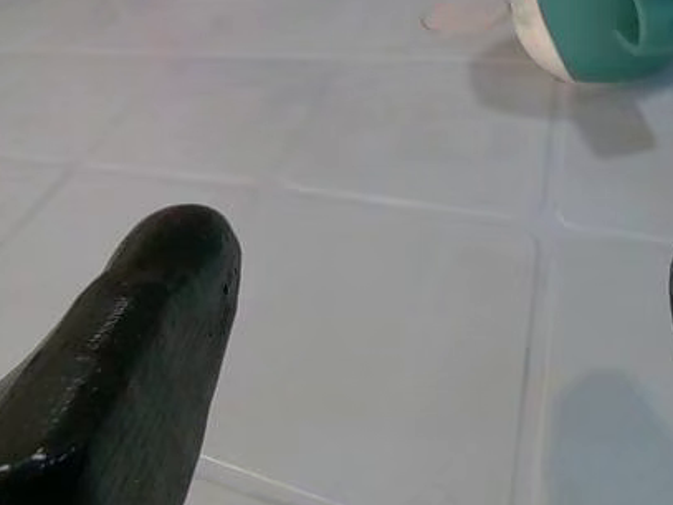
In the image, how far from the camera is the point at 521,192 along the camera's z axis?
0.23m

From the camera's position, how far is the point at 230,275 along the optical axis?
97 millimetres

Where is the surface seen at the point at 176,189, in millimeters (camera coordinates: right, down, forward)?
(-65, -26, 279)

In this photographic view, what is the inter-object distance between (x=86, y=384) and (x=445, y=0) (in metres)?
0.35

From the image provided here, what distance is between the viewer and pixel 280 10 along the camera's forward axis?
40.8cm

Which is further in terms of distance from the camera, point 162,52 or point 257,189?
point 162,52

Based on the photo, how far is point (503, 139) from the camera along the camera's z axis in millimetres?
251

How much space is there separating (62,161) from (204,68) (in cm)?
9.2

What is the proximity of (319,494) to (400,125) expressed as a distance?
0.530 feet

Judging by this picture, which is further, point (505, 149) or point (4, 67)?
point (4, 67)

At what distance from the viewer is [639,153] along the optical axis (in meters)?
0.23

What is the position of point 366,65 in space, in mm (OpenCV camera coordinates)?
(15, -92, 325)

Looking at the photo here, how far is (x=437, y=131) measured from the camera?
26.6 centimetres

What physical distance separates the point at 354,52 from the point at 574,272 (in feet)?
0.63

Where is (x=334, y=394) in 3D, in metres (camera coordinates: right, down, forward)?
(0.000, 0.038, 0.182)

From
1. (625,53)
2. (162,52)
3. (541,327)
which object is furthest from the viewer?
(162,52)

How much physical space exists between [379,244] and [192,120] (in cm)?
14.1

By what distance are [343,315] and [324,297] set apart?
0.01 m

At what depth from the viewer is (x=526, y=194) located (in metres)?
0.22

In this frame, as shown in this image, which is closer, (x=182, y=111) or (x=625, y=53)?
(x=625, y=53)

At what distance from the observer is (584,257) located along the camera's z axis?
7.73 inches

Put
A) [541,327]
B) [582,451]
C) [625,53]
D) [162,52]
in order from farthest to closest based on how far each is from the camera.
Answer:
[162,52], [625,53], [541,327], [582,451]

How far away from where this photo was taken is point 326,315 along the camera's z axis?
20.5 cm
